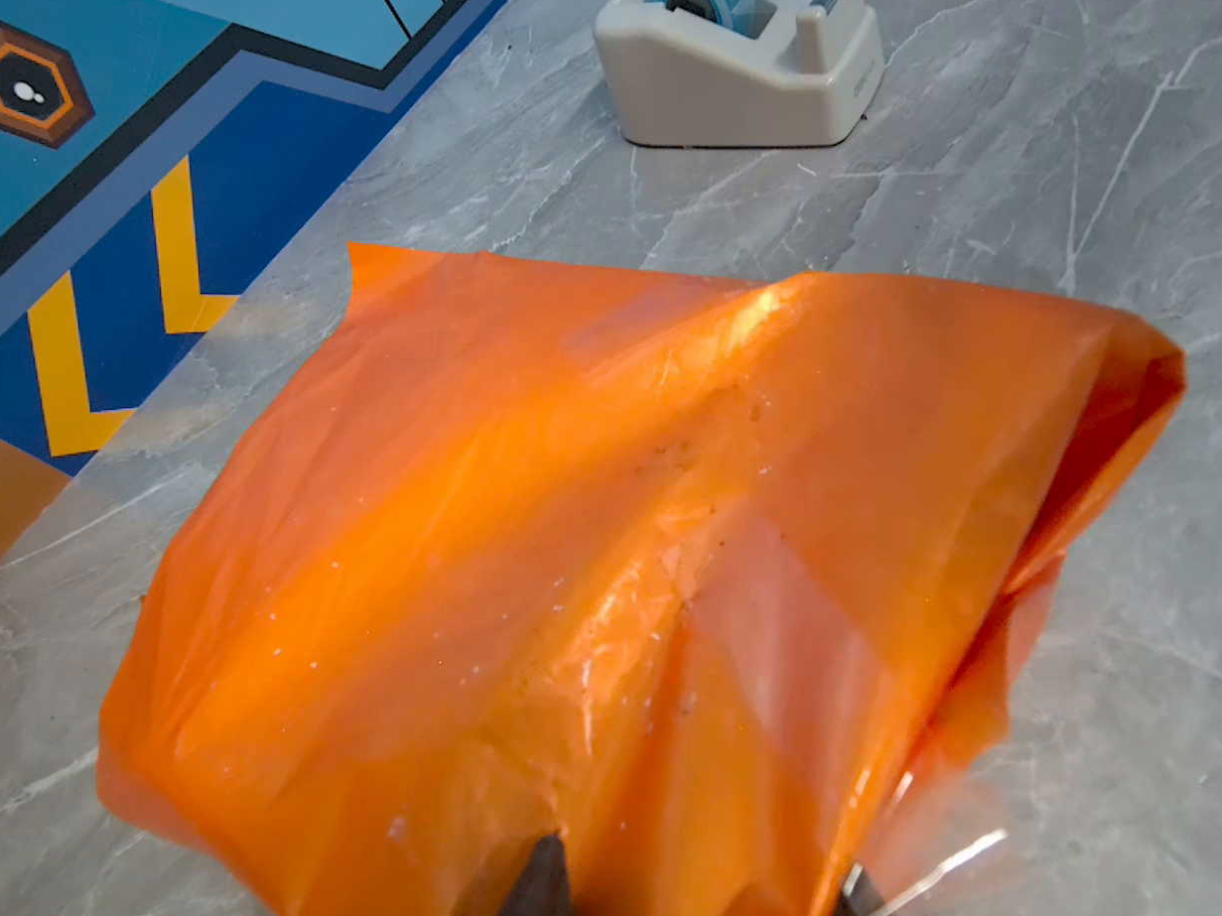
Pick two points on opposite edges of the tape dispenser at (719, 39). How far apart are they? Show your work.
True size ≈ 12.0 cm
Edges: (595, 39), (881, 39)
Size in pixels = 881 - 595 = 286 px
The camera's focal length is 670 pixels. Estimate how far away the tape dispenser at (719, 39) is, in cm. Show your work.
Depth = focal length · true size / size in pixels = 670 · 12.0 / 286 = 28.1 cm
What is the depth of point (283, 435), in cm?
17.2
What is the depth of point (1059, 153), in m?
0.23
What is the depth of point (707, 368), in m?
0.13
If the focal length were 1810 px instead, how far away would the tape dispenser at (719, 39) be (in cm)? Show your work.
Depth = focal length · true size / size in pixels = 1810 · 12.0 / 286 = 75.9 cm
